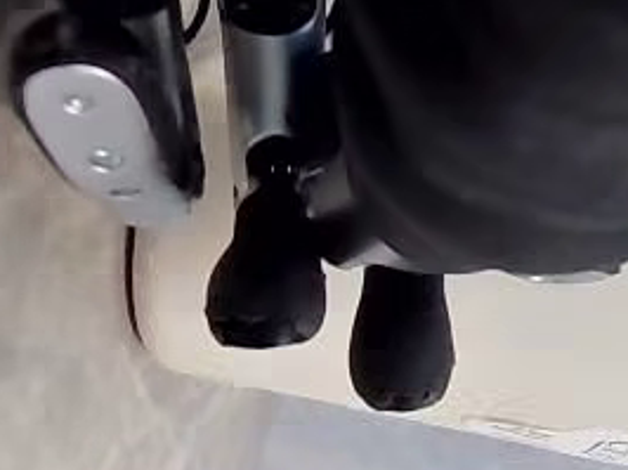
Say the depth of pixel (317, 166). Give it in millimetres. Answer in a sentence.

The camera is separated from pixel (317, 166) by 115 millimetres.

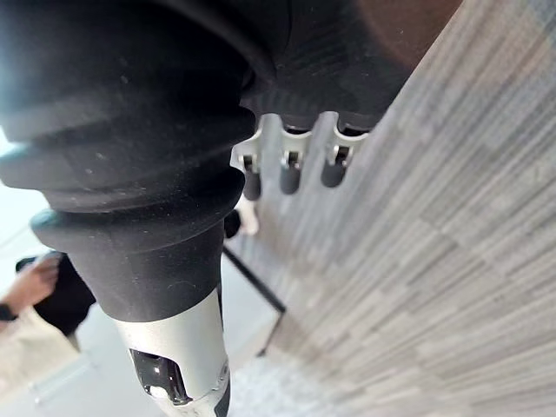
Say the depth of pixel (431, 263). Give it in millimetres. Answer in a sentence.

The camera is separated from pixel (431, 263) by 694 millimetres.

